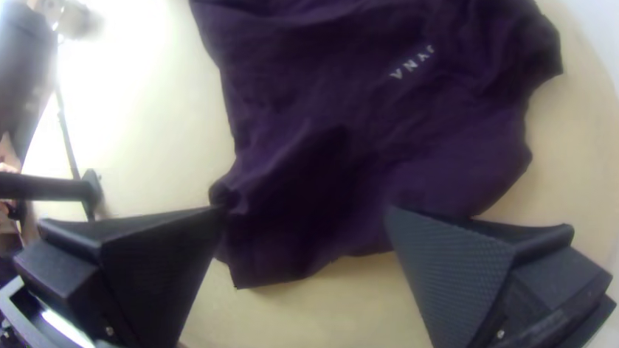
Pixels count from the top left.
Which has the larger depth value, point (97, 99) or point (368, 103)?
Point (97, 99).
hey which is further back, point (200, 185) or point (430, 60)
Point (200, 185) is the more distant one.
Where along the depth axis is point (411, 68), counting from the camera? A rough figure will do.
It's 19 cm away.
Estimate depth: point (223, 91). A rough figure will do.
21 cm from the camera.
